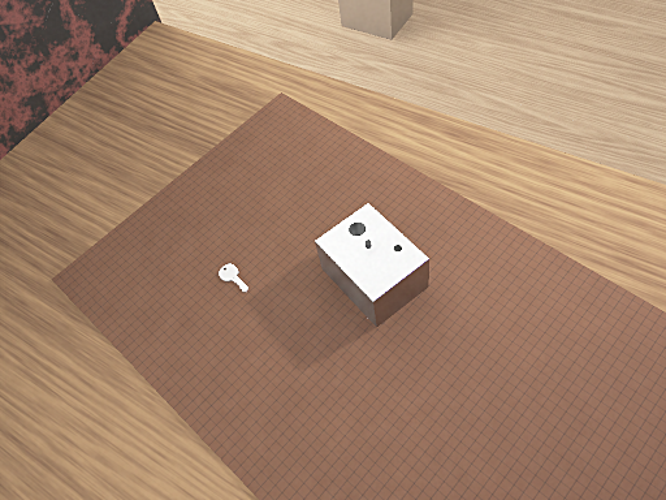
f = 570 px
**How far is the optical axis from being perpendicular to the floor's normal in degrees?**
56

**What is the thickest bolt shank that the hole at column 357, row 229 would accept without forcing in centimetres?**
2

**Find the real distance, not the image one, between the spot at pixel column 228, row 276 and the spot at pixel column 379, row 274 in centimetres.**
20

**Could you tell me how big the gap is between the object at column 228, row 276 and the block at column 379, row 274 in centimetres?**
9

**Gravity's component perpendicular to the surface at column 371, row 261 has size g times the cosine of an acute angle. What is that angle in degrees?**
0

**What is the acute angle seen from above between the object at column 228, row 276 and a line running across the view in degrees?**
47

